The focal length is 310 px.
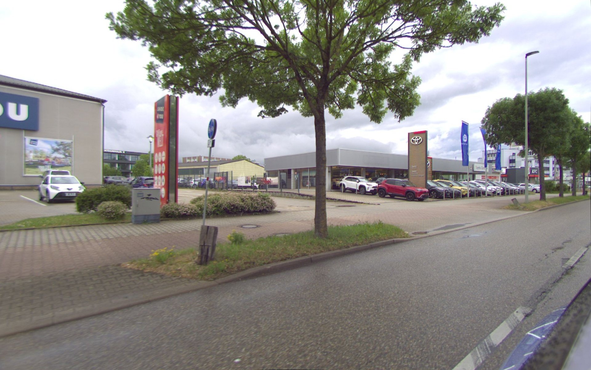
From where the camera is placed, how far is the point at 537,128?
23.3 m

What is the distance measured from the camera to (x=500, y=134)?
24373 mm

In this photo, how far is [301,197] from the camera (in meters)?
24.6

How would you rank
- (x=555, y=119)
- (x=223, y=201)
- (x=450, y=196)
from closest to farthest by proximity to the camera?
(x=223, y=201), (x=555, y=119), (x=450, y=196)

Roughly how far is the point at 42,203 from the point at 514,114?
31500 millimetres

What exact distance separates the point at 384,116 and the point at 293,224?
4.60m

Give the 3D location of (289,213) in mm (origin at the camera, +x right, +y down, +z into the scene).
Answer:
(-102, 1345, 13204)

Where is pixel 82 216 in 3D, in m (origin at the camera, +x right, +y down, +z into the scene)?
(-6.70, 1.09, 9.80)

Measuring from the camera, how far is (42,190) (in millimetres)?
17771

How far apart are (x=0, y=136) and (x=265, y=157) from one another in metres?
27.0

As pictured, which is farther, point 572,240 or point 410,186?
point 410,186

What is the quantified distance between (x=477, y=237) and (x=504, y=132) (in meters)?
19.5

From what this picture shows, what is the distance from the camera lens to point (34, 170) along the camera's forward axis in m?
31.6

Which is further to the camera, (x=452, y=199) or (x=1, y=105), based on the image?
(x=1, y=105)

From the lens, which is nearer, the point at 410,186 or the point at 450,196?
the point at 410,186

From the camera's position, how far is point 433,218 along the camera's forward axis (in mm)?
12908

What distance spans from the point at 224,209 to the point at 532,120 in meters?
24.4

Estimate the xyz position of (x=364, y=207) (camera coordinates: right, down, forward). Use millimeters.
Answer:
(3985, 1369, 16586)

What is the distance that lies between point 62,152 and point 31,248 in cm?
3374

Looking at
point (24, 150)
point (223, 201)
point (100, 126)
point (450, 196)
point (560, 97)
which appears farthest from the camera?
point (100, 126)

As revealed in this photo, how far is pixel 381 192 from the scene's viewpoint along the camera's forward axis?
2532 centimetres

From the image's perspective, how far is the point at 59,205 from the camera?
15.3 m

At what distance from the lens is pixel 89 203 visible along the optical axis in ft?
35.6
